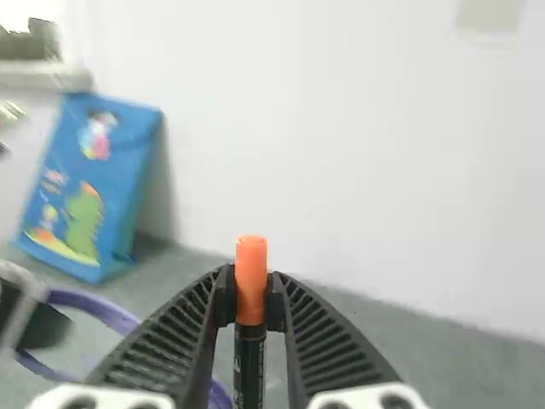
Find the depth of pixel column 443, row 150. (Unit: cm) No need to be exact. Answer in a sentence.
The camera is separated from pixel column 443, row 150 by 45 centimeters.
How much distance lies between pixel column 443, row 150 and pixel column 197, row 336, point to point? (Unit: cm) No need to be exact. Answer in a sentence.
Pixel column 443, row 150 and pixel column 197, row 336 sit about 42 centimeters from each other.
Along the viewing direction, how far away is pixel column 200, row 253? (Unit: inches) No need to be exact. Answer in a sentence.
The range from the camera to pixel column 200, row 253 is 25 inches.
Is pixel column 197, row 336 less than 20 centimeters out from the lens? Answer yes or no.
yes
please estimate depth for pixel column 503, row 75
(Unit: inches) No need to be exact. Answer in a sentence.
From where the picture was taken, pixel column 503, row 75 is about 16 inches away.
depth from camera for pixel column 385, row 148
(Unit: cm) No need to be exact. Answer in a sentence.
Pixel column 385, row 148 appears at a camera distance of 47 centimeters.
